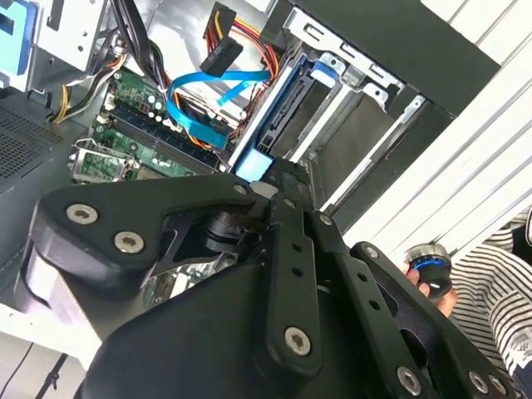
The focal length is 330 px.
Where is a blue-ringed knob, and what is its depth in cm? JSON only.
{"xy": [430, 269], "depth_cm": 45.9}
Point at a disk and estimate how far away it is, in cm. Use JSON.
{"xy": [278, 116], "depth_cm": 23.5}
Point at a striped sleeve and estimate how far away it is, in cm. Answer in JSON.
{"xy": [490, 283], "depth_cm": 73.2}
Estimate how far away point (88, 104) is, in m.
0.375
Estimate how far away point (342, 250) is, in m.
0.113
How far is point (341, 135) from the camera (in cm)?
36.4
